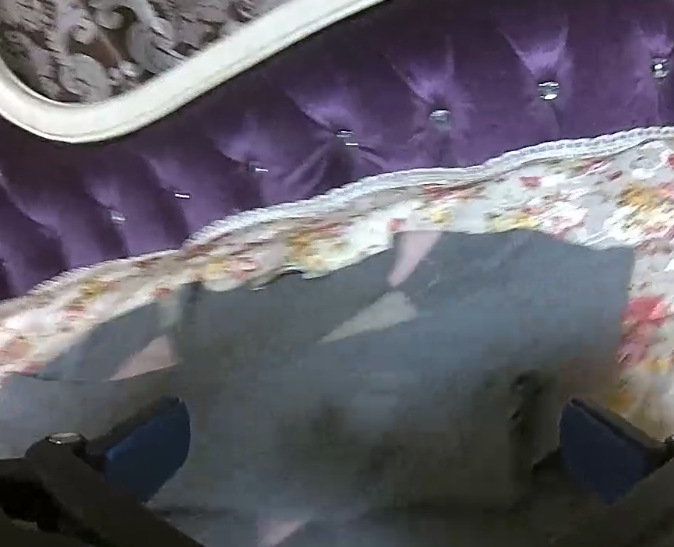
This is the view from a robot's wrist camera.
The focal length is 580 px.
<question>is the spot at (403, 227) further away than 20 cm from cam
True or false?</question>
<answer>true</answer>
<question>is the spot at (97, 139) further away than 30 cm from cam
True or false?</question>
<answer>true</answer>
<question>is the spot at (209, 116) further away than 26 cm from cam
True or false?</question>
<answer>true</answer>
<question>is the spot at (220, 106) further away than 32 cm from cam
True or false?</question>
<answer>true</answer>
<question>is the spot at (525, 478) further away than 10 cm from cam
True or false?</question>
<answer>true</answer>
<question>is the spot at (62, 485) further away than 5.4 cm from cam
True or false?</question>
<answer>true</answer>
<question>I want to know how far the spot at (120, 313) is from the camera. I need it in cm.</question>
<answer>Approximately 45.0 cm.</answer>
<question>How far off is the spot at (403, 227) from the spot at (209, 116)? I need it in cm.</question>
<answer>I'd say 23.4 cm.</answer>
